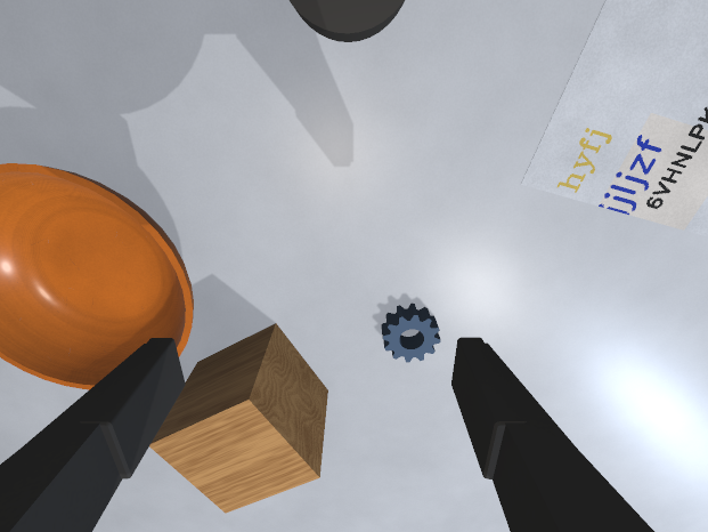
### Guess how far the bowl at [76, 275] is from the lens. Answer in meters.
0.174

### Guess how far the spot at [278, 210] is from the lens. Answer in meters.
0.164

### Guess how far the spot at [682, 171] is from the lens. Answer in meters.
0.155

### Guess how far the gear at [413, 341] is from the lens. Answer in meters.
0.188

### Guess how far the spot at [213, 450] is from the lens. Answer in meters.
0.154

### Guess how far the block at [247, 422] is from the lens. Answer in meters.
0.147

